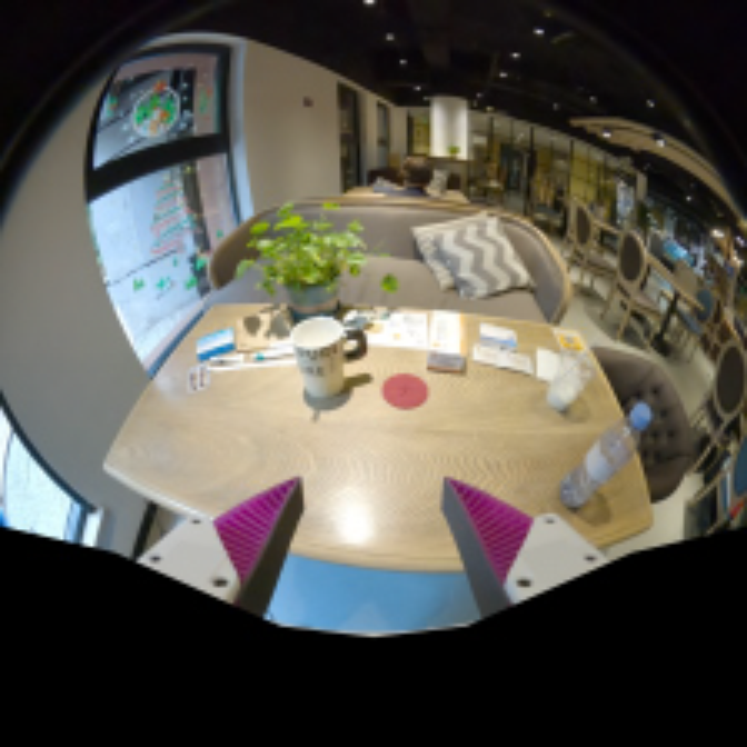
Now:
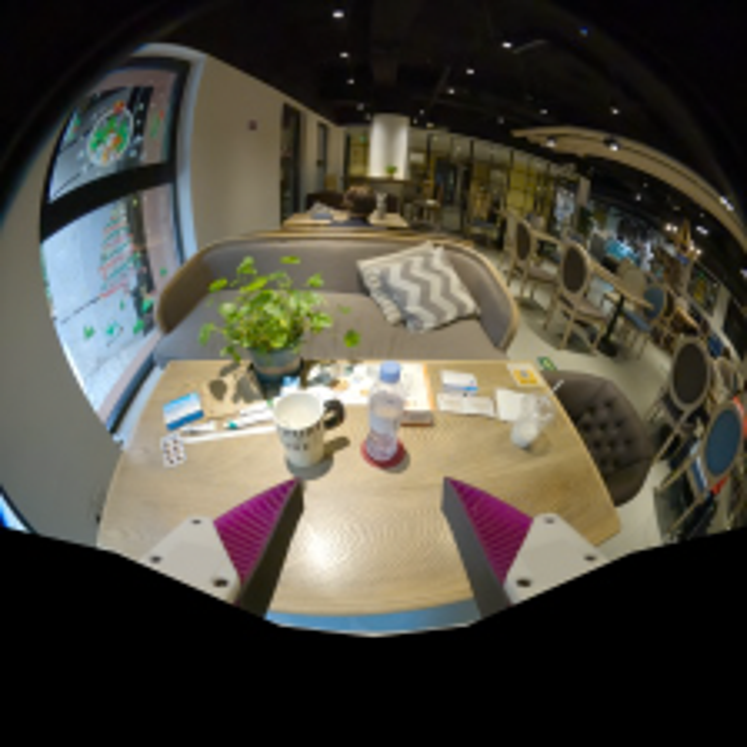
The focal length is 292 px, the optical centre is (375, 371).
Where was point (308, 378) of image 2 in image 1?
[343, 320]
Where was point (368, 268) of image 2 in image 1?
[422, 234]
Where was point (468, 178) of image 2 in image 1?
[532, 165]
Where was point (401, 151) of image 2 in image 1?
[463, 133]
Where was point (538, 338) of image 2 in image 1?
[595, 326]
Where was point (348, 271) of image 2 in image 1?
[404, 238]
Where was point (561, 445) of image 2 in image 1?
[601, 416]
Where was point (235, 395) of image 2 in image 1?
[268, 331]
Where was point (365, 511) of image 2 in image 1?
[372, 448]
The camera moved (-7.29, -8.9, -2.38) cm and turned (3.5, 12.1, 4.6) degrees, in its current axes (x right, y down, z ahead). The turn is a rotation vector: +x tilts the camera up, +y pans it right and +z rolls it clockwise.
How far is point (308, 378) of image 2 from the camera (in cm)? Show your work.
In image 1: (343, 320)
Lens distortion: small
Without the rotation = (343, 320) rotated by (-3.5, -12.1, -4.6) degrees = (275, 342)
Disparity in y = 342 - 378 = -36 px
Pixels from centre = 342 - 371 = -29 px
Depth = (focal length * move down - pixels from centre * move ahead) / disparity = (292 * (-8.9) - (-29) * (-2.38)) / (-36) = (-2598.8 - 69.02) / (-36) = -2667.82 / (-36) = 74.1 cm
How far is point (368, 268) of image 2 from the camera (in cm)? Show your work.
In image 1: (422, 234)
Lens distortion: too large to triangulate
Depth by eye ≈ 146.7 cm
